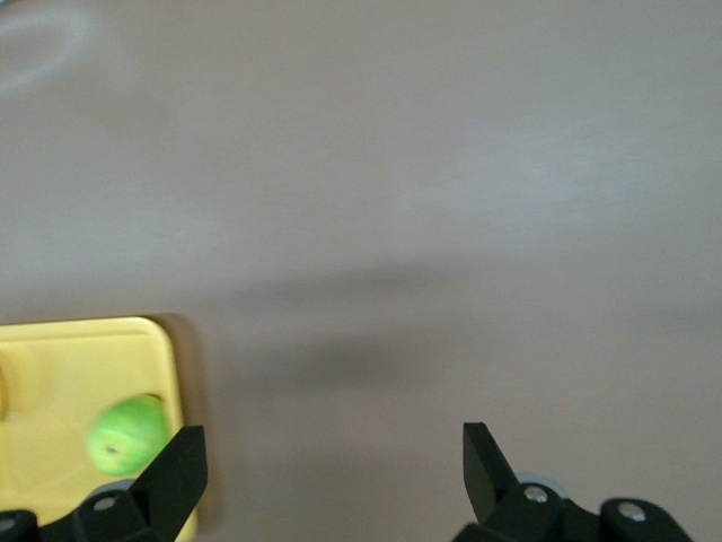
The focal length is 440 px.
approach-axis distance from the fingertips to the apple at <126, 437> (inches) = 10
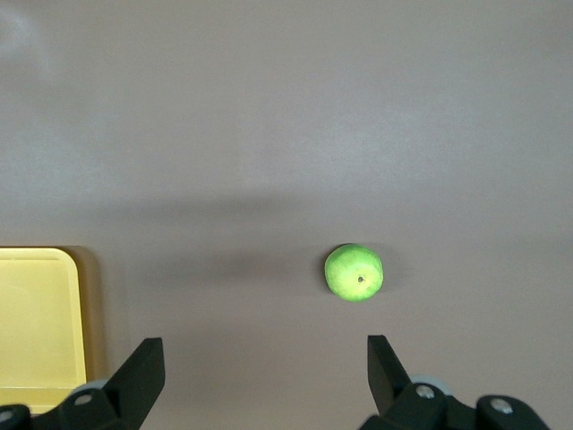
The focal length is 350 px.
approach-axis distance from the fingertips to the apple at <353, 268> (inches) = 11
